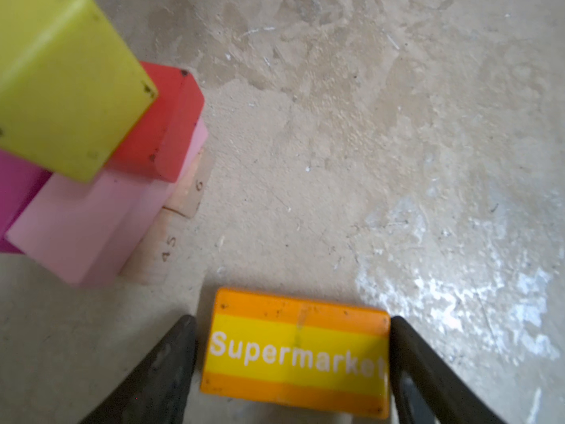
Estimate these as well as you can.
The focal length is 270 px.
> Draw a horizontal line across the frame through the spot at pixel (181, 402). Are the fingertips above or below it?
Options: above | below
above
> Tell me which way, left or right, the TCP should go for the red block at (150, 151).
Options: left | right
left
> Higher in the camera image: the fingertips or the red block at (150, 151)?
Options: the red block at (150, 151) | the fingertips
the red block at (150, 151)
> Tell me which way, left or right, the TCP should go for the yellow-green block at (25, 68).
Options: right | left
left
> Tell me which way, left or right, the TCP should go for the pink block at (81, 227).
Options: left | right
left
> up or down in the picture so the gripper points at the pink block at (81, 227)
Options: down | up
up
